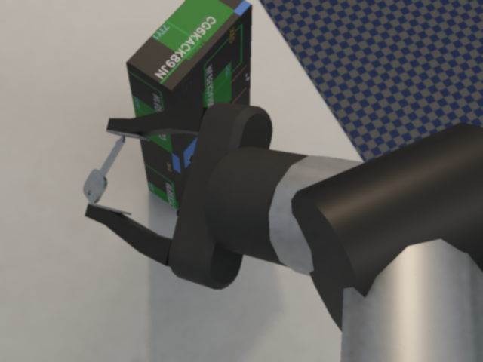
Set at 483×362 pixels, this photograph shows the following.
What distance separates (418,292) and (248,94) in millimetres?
391

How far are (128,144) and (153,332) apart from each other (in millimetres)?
176

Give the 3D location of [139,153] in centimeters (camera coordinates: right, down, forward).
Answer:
(-8.9, -2.4, 85.3)

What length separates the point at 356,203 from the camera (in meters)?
0.45

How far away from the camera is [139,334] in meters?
0.78

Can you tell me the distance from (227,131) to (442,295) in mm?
197

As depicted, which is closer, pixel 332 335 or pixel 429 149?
pixel 429 149

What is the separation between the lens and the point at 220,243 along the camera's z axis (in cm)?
56.3

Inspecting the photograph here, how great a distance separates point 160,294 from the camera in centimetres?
79.3

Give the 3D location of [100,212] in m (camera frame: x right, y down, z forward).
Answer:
(-0.097, 0.022, 0.668)

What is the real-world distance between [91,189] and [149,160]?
0.323 ft

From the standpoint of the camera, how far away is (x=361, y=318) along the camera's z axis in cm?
42.8

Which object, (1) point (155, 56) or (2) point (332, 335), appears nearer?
(1) point (155, 56)

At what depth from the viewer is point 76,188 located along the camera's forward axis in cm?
83.7

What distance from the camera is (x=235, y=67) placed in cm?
72.7

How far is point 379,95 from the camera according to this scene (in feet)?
5.46

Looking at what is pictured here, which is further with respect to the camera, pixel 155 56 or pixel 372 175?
pixel 155 56
